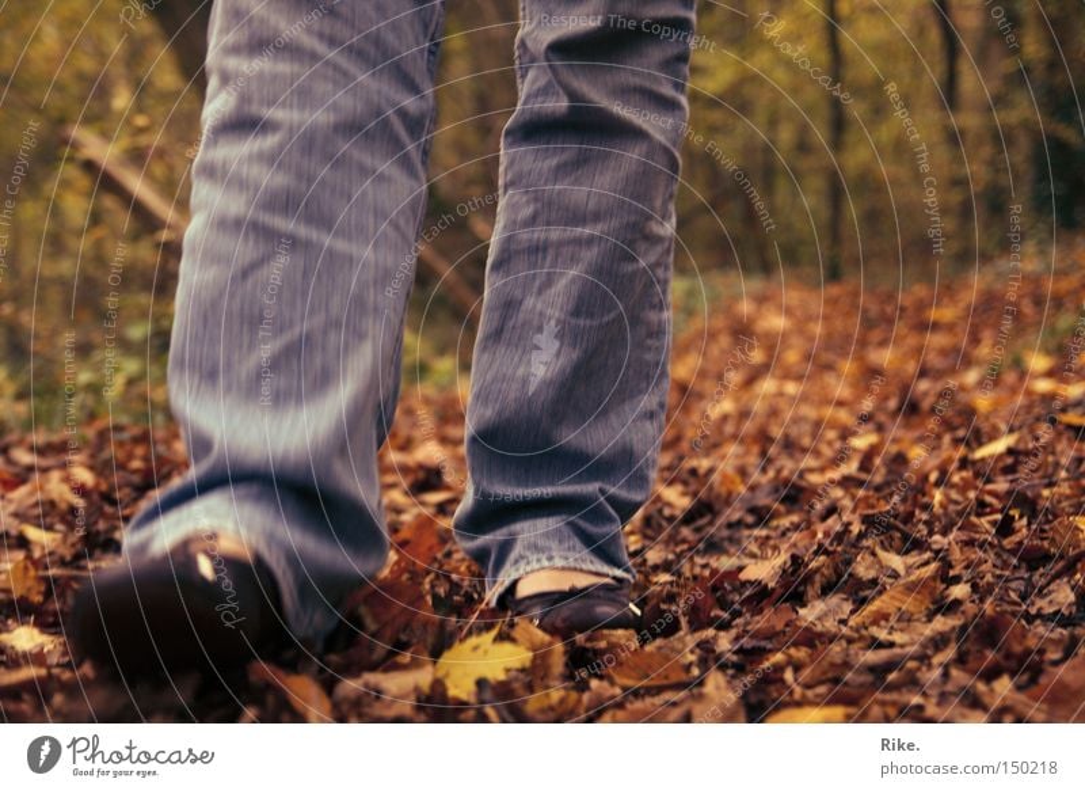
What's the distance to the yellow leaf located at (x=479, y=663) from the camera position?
Around 91.1 centimetres.
